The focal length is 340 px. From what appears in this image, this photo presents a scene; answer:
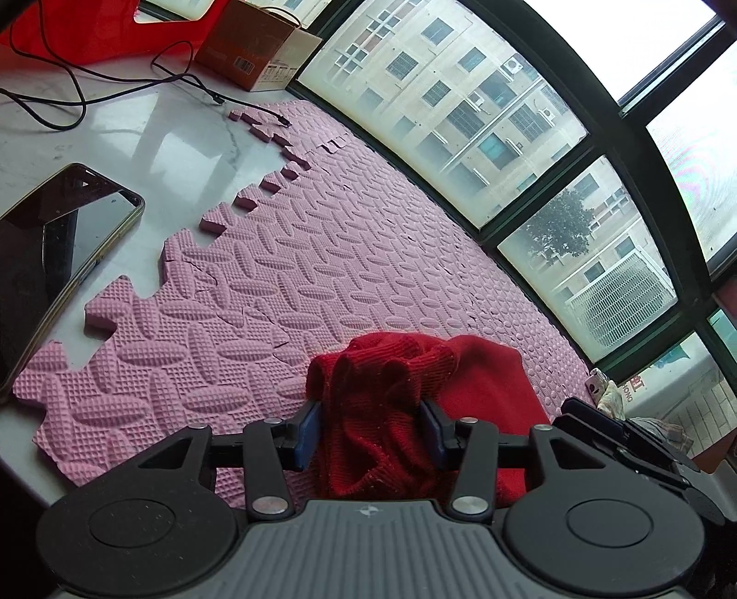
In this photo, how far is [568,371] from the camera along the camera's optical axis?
684 mm

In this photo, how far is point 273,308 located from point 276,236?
0.078 metres

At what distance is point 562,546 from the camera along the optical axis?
4.4 centimetres

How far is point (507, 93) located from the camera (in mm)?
568

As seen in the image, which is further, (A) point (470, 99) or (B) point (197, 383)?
(A) point (470, 99)

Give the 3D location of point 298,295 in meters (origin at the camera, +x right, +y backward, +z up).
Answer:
(-0.051, -0.238, 0.021)

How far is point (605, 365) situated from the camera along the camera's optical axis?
2.980ft

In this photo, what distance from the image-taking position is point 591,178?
631mm

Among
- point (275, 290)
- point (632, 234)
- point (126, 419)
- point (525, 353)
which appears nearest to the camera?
point (126, 419)

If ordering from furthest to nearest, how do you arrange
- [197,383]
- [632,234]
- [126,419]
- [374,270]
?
[632,234], [374,270], [197,383], [126,419]

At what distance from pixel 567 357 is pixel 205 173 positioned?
828 mm

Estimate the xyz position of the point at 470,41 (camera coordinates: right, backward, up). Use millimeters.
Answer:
(207, -511, 591)

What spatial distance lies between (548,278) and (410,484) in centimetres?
85.7

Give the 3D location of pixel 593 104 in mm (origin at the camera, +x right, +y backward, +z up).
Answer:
(477, -503, 473)

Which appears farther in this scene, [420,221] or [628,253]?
[628,253]

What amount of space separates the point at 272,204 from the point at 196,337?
0.170 meters

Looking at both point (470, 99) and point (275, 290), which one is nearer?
point (275, 290)

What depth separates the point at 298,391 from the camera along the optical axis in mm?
187

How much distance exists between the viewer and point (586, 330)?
88.8 centimetres

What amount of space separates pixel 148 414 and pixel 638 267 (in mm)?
1056

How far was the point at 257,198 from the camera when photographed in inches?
10.88

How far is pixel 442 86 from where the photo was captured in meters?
0.590

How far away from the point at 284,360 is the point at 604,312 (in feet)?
3.210
